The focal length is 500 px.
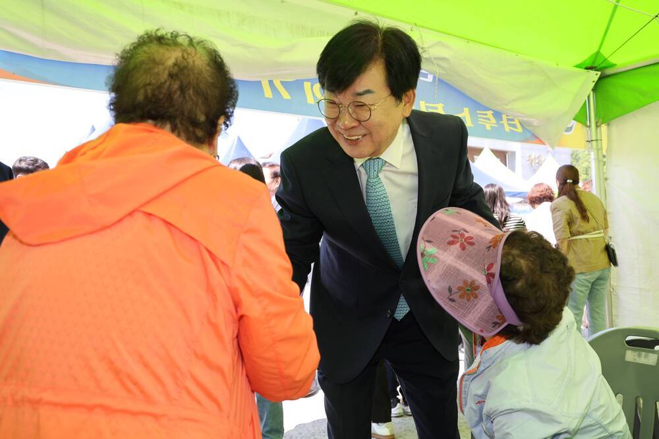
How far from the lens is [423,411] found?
1303 millimetres

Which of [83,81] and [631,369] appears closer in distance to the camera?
[631,369]

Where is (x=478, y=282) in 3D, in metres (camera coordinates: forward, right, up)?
(1.09, 0.32, -0.14)

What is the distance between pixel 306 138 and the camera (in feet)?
4.24

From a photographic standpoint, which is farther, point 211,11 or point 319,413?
point 319,413

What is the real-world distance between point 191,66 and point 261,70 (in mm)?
1616

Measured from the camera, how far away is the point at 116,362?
566 mm

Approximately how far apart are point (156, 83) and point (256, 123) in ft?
6.33

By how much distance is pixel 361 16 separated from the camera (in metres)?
2.44

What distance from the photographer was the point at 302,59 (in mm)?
2271

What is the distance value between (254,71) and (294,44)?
221mm

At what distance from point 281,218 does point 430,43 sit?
1.76 meters

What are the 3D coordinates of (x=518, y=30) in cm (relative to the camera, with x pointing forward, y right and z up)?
(290, 110, 110)

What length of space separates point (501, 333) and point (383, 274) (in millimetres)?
301

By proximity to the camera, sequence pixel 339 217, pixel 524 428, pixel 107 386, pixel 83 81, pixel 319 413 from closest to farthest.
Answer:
1. pixel 107 386
2. pixel 524 428
3. pixel 339 217
4. pixel 83 81
5. pixel 319 413

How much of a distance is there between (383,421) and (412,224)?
148 cm

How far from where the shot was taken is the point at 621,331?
1314 millimetres

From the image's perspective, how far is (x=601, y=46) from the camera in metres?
3.27

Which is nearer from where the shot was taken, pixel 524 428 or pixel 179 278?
pixel 179 278

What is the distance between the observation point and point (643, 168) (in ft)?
11.7

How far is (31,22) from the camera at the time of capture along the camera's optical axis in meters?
1.68

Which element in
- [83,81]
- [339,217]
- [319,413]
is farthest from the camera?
[319,413]

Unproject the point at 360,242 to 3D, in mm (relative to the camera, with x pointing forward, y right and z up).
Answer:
(1193, 73, -55)
